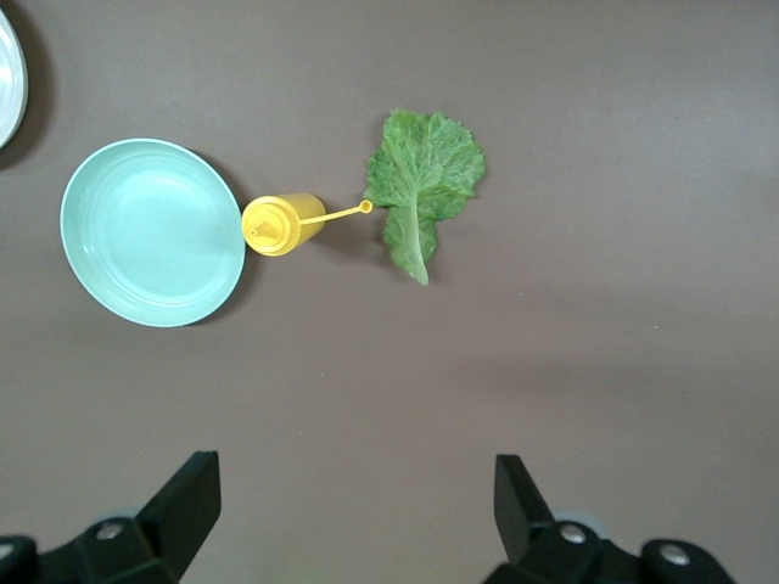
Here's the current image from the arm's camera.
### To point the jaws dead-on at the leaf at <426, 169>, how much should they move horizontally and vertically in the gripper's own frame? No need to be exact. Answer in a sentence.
You'd go 0.05 meters to the right and 0.15 meters up.

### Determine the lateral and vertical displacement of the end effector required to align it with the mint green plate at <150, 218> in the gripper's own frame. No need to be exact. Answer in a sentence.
Move 0.25 meters to the left and 0.10 meters up.

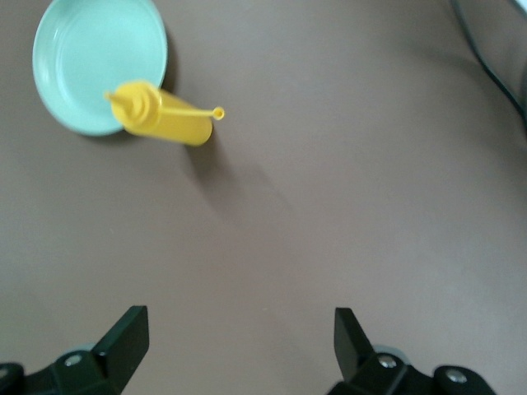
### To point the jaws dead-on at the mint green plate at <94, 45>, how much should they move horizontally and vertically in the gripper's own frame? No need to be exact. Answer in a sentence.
You'd go 0.22 meters to the left and 0.24 meters up.

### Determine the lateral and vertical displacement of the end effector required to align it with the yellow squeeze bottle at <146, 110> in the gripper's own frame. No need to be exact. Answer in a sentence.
Move 0.09 meters to the left and 0.12 meters up.

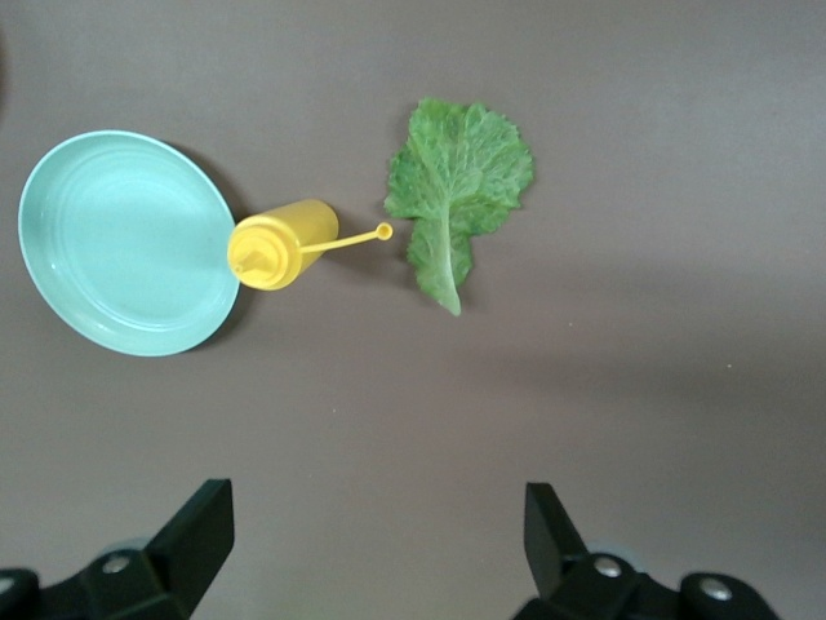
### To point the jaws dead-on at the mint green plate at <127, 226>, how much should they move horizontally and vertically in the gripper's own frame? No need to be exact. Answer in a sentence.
You'd go 0.25 meters to the left and 0.10 meters up.

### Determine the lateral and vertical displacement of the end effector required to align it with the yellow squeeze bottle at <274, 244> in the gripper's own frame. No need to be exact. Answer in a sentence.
Move 0.07 meters to the left and 0.08 meters up.

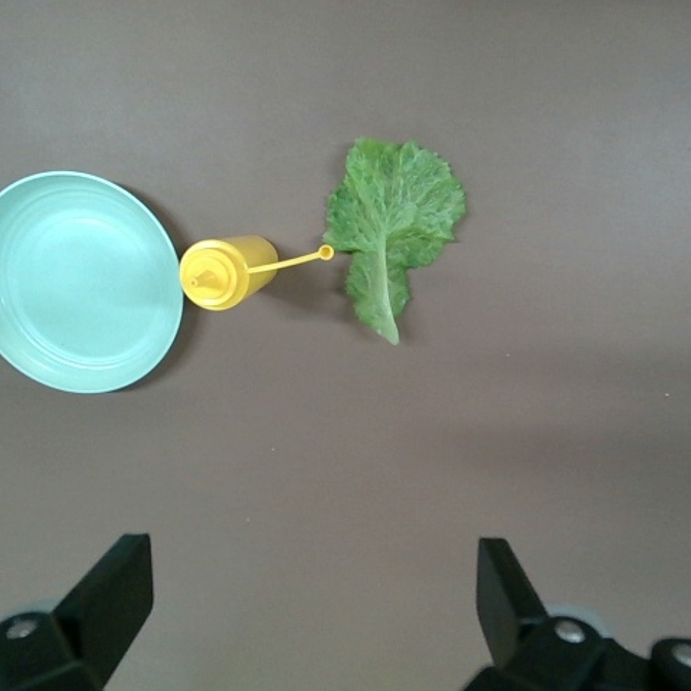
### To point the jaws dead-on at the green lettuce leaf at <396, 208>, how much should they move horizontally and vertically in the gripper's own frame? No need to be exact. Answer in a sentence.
You'd go 0.05 meters to the right and 0.14 meters up.

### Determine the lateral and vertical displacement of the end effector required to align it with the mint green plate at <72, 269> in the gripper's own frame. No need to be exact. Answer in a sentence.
Move 0.25 meters to the left and 0.09 meters up.

